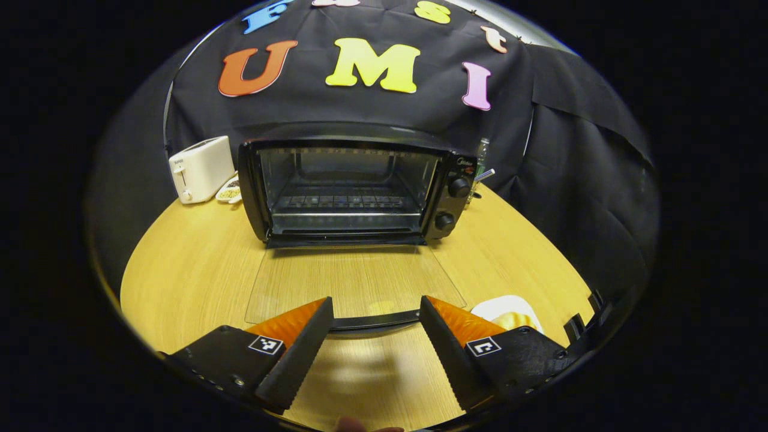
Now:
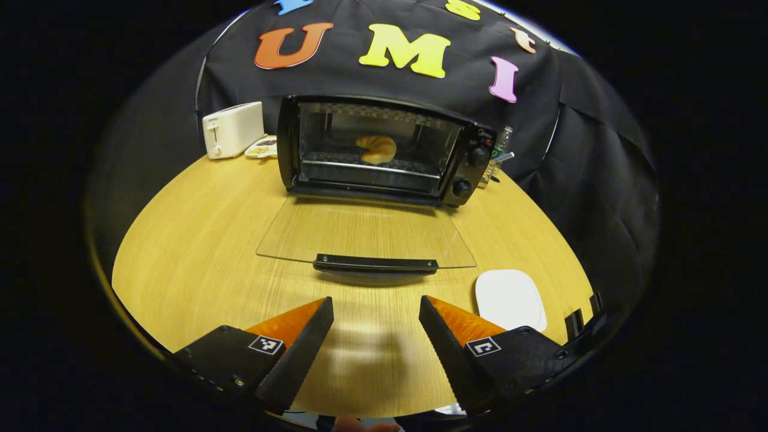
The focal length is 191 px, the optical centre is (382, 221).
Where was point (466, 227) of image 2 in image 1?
[452, 258]
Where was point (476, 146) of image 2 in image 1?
[456, 177]
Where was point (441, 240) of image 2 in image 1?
[429, 281]
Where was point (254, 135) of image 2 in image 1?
[224, 175]
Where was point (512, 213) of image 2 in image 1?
[498, 232]
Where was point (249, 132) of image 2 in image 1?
[218, 172]
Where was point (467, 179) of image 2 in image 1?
[449, 212]
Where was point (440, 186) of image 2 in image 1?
[421, 222]
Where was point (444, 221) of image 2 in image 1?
[429, 257]
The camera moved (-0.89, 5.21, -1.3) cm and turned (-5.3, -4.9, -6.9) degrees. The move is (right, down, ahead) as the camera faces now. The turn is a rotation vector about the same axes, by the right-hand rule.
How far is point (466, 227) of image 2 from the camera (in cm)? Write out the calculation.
Match in image 1: (452, 258)
Lens distortion: too large to triangulate
Depth ≈ 32.4 cm
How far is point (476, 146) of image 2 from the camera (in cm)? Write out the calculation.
Match in image 1: (456, 177)
Lens distortion: too large to triangulate
Depth ≈ 24.8 cm
